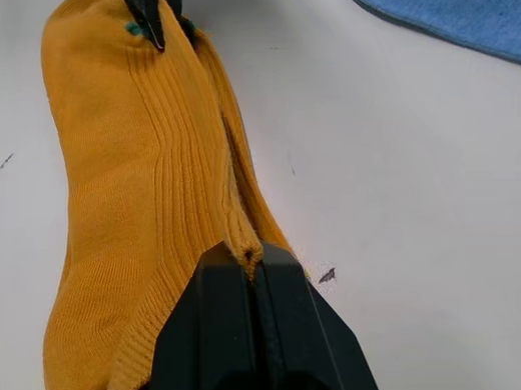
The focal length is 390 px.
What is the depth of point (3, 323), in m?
0.142
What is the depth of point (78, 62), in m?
0.185
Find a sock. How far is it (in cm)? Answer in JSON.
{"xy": [149, 123], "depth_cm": 15.9}
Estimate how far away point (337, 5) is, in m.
0.208
